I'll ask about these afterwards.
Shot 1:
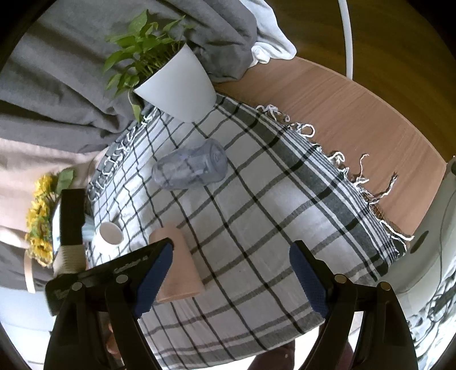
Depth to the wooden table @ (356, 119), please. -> around 21.3 cm
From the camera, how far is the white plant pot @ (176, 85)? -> around 26.3 cm
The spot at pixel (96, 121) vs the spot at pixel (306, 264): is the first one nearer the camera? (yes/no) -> no
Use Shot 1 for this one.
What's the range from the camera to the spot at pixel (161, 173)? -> around 27.0 cm
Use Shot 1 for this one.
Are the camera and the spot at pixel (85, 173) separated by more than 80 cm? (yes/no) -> no
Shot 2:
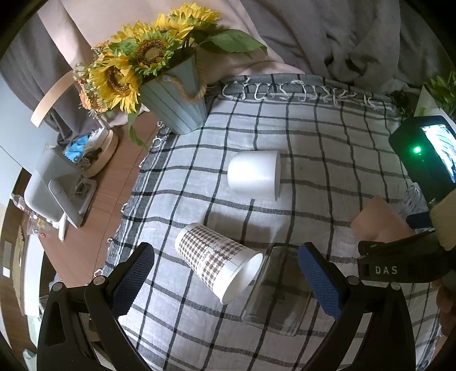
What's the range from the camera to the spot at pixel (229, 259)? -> around 16.6 cm
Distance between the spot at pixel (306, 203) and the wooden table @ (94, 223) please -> around 45.9 cm
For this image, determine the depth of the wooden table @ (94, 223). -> around 34.1 cm
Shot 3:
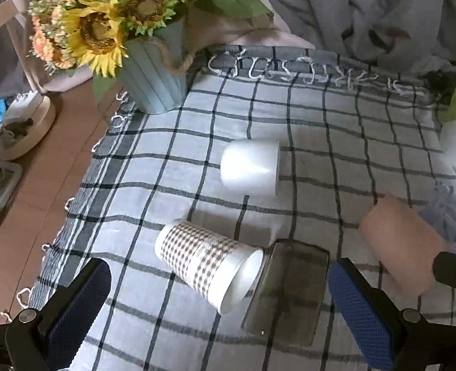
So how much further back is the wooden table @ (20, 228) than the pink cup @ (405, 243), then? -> around 11.2 cm
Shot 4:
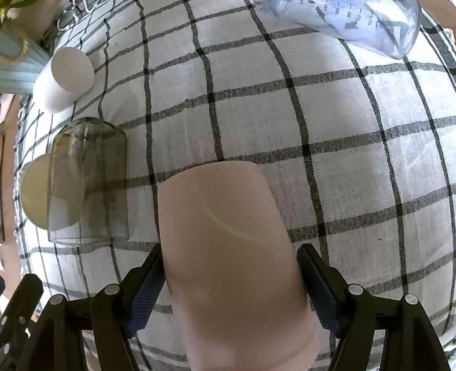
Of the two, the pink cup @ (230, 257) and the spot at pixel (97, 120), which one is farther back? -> the spot at pixel (97, 120)
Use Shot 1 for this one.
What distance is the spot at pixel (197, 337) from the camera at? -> around 22.4 cm
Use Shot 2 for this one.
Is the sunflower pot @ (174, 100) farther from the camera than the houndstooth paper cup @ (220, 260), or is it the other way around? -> the sunflower pot
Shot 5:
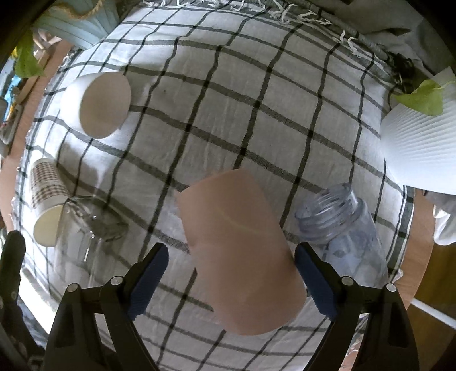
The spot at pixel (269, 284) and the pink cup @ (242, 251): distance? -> around 2.7 cm
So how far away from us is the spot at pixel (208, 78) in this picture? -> around 15.7 cm
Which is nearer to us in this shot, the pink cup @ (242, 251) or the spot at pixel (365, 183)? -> the pink cup @ (242, 251)
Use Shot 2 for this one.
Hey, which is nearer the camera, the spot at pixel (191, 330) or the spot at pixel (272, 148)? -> the spot at pixel (191, 330)
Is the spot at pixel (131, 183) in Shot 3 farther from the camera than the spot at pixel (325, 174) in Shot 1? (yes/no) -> yes
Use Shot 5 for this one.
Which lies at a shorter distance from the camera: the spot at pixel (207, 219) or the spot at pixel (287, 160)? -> the spot at pixel (207, 219)
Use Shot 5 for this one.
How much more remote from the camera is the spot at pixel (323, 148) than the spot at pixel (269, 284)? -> around 6.7 cm
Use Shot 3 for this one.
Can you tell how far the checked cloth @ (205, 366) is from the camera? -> around 22.6 cm
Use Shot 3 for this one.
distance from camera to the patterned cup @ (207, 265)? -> around 22.5 cm
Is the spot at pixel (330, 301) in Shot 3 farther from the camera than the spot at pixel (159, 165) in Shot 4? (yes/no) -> yes
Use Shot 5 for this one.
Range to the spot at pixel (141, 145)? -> around 15.6 cm
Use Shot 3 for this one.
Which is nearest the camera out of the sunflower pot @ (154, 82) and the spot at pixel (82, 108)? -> the sunflower pot @ (154, 82)
